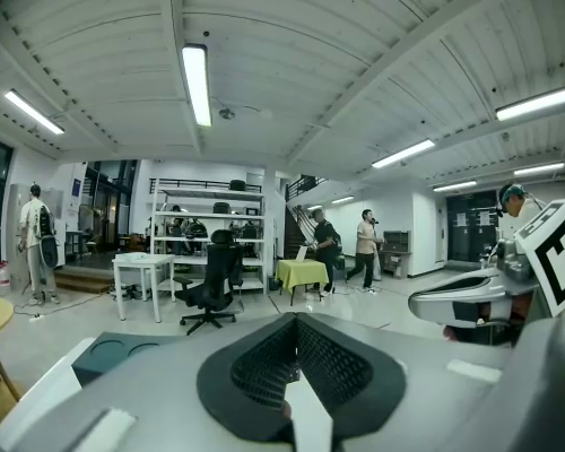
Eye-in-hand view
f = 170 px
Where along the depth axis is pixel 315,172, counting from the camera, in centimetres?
The camera is 398.2 cm from pixel 315,172.

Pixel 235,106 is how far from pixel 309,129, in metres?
It comes to 1.228 m.

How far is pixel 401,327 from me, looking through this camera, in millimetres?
The camera is 1659 mm from pixel 401,327.

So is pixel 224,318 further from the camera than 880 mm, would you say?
yep

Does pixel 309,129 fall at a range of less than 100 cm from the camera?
nope

